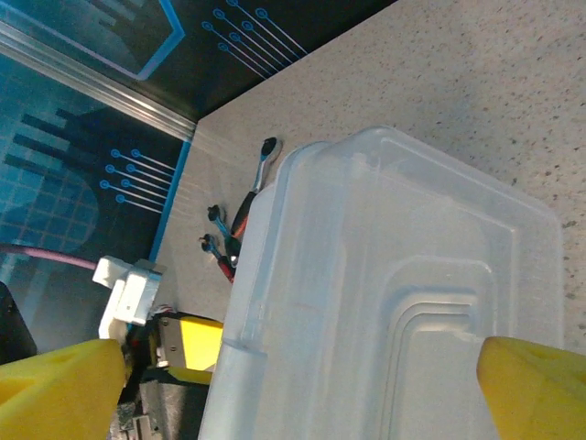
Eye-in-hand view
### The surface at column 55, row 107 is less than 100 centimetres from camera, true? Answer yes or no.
yes

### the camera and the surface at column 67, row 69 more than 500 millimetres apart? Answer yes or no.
yes

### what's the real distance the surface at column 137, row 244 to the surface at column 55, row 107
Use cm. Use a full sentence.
The surface at column 137, row 244 and the surface at column 55, row 107 are 32.1 centimetres apart.

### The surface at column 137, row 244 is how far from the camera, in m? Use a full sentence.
In camera coordinates, the surface at column 137, row 244 has a depth of 0.804 metres.

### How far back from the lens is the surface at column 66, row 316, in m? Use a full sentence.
The estimated depth of the surface at column 66, row 316 from the camera is 0.712 metres.

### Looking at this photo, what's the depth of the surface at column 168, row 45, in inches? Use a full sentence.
The surface at column 168, row 45 lies at roughly 23.8 inches from the camera.

